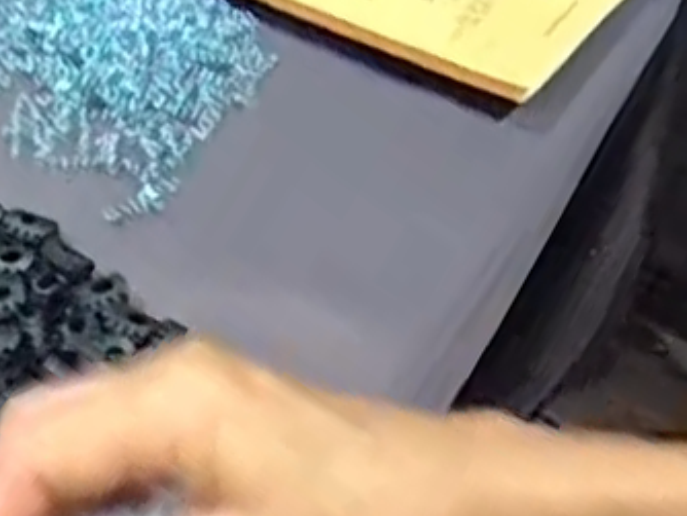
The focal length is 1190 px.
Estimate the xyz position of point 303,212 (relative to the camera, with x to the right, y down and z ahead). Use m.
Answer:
(-0.018, -0.020, 0.529)

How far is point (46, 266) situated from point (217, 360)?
0.182 meters

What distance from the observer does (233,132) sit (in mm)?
530

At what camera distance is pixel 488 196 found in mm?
538

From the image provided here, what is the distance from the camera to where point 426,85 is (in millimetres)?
544

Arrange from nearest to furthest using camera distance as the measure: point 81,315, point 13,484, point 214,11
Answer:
point 13,484, point 81,315, point 214,11

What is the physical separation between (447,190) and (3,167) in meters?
0.195

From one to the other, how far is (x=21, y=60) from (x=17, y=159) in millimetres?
61

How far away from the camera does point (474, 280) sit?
0.538 metres

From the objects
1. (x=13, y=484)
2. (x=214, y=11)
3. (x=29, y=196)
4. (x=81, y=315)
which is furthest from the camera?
(x=214, y=11)

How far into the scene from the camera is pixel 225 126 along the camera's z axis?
0.530m

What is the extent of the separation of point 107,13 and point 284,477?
1.149ft

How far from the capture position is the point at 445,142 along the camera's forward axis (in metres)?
0.540

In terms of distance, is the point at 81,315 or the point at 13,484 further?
the point at 81,315

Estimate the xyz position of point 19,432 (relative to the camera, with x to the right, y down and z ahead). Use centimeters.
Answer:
(-7.8, 4.2, 28.4)

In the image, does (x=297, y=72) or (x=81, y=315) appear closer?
(x=81, y=315)

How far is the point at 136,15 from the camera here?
1.833 feet

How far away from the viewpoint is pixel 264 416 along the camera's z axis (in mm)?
270

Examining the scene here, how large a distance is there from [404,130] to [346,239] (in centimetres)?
5.7

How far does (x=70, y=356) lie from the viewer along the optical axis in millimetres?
423

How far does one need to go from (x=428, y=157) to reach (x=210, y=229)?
106 mm

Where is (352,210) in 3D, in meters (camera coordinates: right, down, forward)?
(0.004, -0.021, 0.533)
